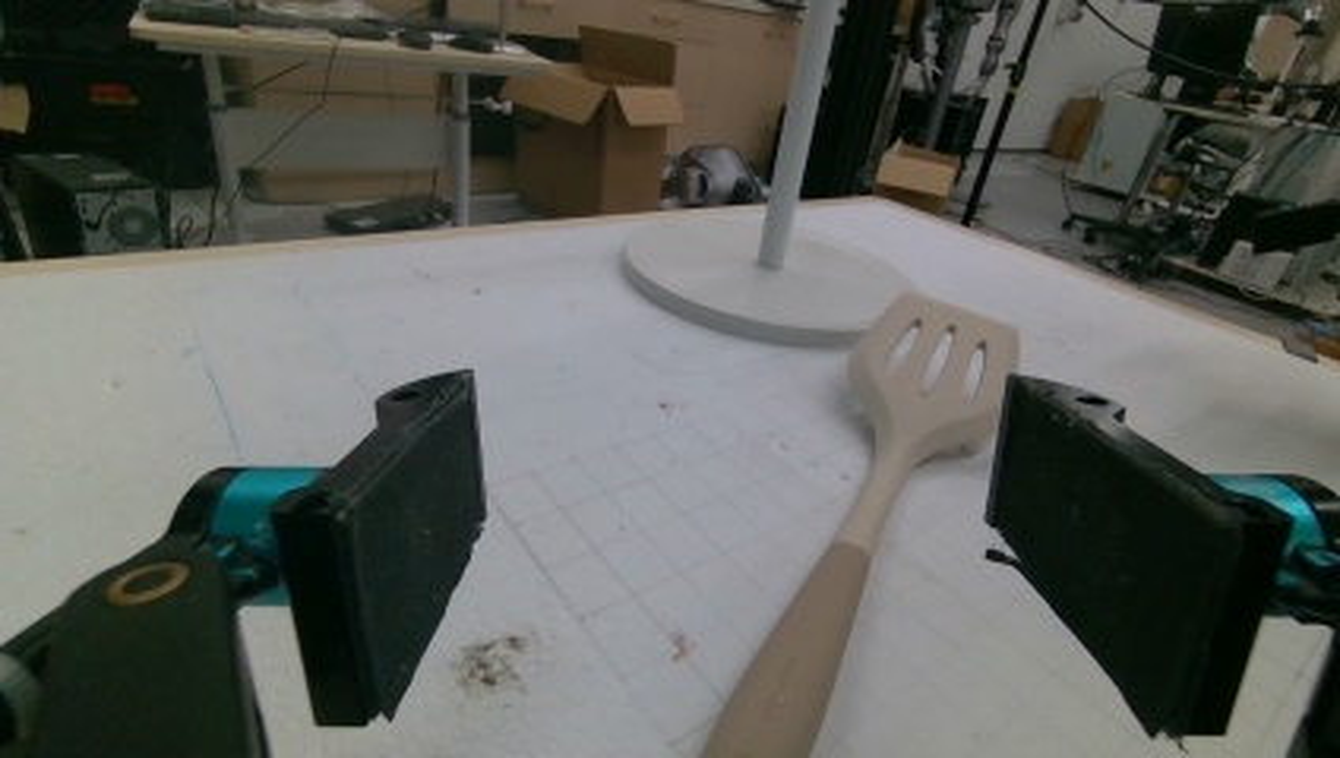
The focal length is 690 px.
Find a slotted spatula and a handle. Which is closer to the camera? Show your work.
Slotted spatula: pixel (924, 402), depth ~ 32.1 cm
Handle: pixel (769, 721), depth ~ 17.7 cm
Comparison: 17.7 < 32.1
Closer: handle
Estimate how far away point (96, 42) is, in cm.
202.6
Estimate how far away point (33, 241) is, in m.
1.445
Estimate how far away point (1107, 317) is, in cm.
53.1
